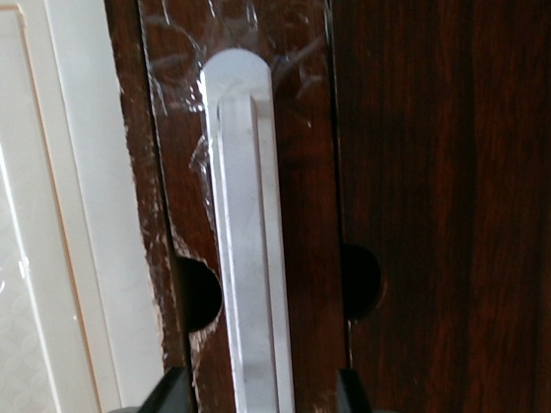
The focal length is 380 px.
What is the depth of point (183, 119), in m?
0.17
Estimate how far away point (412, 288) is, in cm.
19.2
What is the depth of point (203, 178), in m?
0.17
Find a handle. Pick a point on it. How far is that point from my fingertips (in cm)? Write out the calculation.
Where the fingertips would meet: at (256, 364), depth ≈ 16.3 cm
Handle: at (237, 78), depth ≈ 15.6 cm
Ahead = object depth - fingertip depth = 15.6 - 16.3 = -0.7 cm
Right of the fingertips ≈ -0.7 cm
Down from the fingertips ≈ -12.0 cm
Straight-line distance = √(ahead² + right² + down²) = √((-0.7)² + (-0.7)² + (-12.0)²) = 12.0 cm
